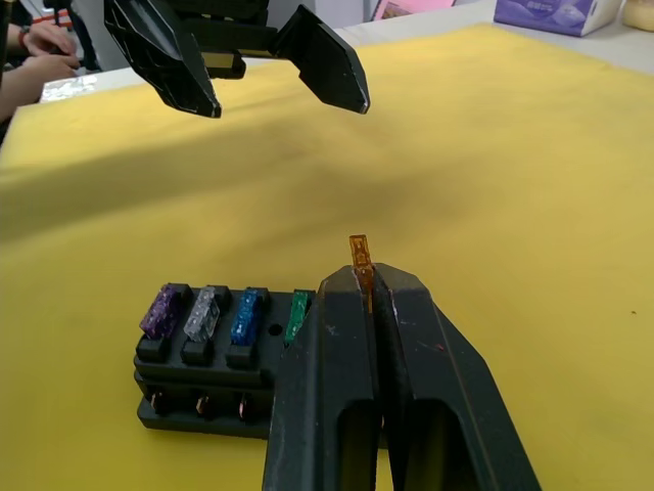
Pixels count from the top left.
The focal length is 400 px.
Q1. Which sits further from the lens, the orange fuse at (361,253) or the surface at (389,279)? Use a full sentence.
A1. Out of the surface at (389,279) and the orange fuse at (361,253), the one further from the camera is the orange fuse at (361,253).

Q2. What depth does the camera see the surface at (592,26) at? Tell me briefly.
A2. The depth of the surface at (592,26) is 47.3 centimeters.

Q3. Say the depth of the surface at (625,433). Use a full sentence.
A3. The surface at (625,433) lies at roughly 12.9 centimeters from the camera.

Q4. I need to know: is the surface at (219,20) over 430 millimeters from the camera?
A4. no

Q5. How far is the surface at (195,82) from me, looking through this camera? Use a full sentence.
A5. Looking through the camera, the surface at (195,82) is about 13.5 centimeters away.

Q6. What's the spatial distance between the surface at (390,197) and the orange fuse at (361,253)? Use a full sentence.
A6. Measured point to point, the surface at (390,197) and the orange fuse at (361,253) are 11.7 centimeters apart.

